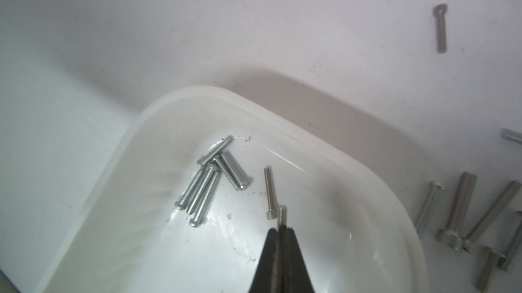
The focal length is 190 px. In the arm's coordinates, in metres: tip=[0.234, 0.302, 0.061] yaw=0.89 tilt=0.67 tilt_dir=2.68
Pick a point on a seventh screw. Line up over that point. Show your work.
Seventh screw: pixel (281, 214)
Spot straight below the gripper: (276, 239)
Offset right in the image ≈ -0.003 m
Offset up in the image ≈ 0.001 m
Image right, in the arm's axes = (cos(yaw), sin(yaw)) = (cos(0.89), sin(0.89)) = (0.629, 0.777)
Image up, in the arm's axes = (-sin(yaw), cos(yaw)) = (-0.777, 0.629)
Move = offset right × image right + offset up × image up = -0.003 × (0.629, 0.777) + 0.001 × (-0.777, 0.629) = (-0.003, -0.002) m
Target = tip + move = (0.234, 0.302) + (-0.003, -0.002) = (0.231, 0.300) m
Length of the move = √((-0.003)² + (-0.002)²) = 0.004 m
Lined up to begin with (within 0.02 m)? 0.004 < 0.02, so yes
